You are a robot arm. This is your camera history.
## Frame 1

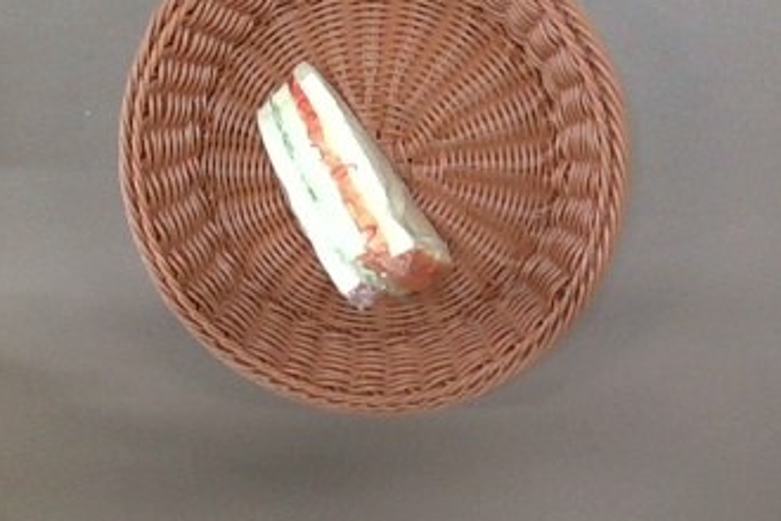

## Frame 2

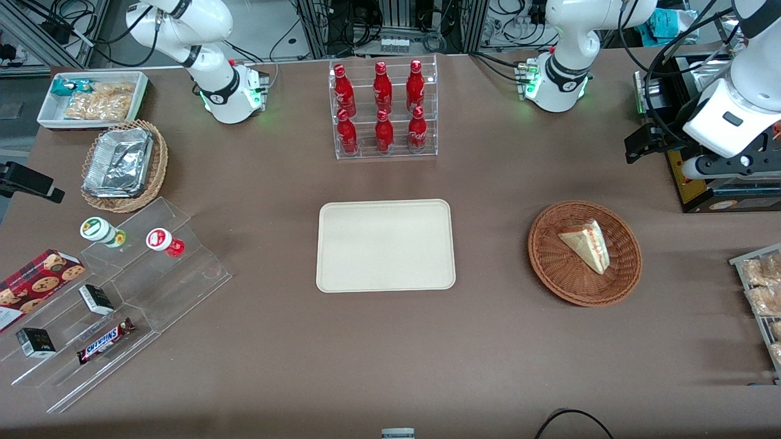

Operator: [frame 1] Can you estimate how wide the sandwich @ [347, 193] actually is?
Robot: about 5.6 cm
